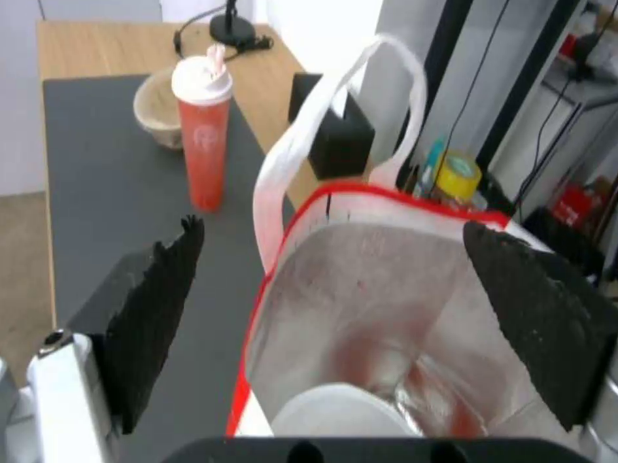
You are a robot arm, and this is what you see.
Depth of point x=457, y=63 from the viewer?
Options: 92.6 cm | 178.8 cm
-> 92.6 cm
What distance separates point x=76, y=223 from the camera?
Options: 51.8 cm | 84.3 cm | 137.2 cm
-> 51.8 cm
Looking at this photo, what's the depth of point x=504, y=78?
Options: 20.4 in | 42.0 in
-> 42.0 in
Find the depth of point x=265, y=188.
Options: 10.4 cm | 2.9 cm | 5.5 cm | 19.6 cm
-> 19.6 cm
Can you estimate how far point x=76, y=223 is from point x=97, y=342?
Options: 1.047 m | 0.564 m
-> 0.564 m
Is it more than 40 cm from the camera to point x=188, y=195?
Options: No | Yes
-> Yes
